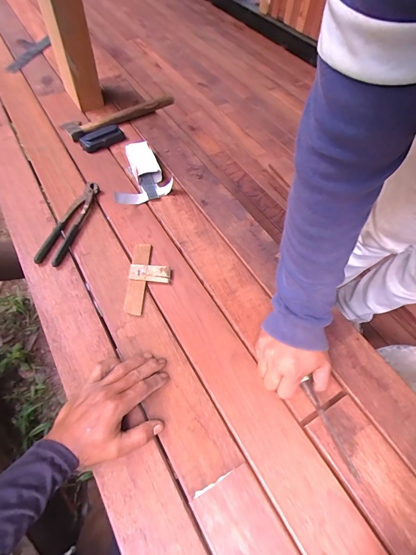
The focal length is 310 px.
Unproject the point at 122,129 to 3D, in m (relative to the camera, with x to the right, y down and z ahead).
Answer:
(-0.218, -0.379, 0.785)

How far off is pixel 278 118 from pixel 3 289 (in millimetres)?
1694

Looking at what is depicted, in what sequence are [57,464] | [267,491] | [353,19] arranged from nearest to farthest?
[353,19], [57,464], [267,491]

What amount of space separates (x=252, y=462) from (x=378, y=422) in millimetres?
195

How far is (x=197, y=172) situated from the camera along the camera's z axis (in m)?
0.721

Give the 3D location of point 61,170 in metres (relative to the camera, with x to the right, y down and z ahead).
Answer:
(-0.333, -0.244, 0.699)

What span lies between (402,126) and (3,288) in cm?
186.1

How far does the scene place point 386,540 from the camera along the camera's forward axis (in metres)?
0.378

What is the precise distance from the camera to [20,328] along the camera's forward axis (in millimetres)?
1583

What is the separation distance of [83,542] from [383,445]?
1.175 meters

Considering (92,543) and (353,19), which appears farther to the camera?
(92,543)

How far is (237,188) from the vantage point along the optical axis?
129.9cm

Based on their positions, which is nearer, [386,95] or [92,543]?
[386,95]

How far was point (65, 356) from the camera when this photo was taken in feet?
1.573

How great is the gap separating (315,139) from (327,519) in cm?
44.8

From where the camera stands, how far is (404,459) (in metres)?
0.423

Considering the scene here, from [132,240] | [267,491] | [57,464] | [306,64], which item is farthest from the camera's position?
[306,64]

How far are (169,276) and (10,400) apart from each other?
50.01 inches

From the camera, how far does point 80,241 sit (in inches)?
23.24

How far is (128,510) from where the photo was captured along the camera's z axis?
381 millimetres

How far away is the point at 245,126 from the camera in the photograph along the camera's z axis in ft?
5.009

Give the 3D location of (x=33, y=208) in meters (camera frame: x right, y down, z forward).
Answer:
(-0.358, -0.141, 0.628)

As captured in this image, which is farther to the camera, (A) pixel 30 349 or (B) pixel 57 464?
(A) pixel 30 349
